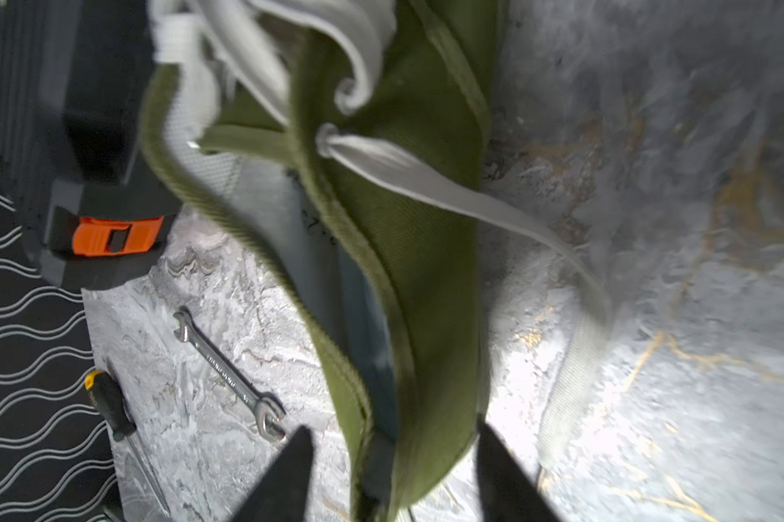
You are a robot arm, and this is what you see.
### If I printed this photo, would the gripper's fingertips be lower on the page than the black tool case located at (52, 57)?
yes

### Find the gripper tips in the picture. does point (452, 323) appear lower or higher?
higher

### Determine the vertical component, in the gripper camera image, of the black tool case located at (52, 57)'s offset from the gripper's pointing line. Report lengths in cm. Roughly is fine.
11 centimeters up

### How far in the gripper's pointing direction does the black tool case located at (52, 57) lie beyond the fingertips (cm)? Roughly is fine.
16 centimeters

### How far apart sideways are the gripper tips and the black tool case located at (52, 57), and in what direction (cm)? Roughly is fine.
21 centimeters to the left

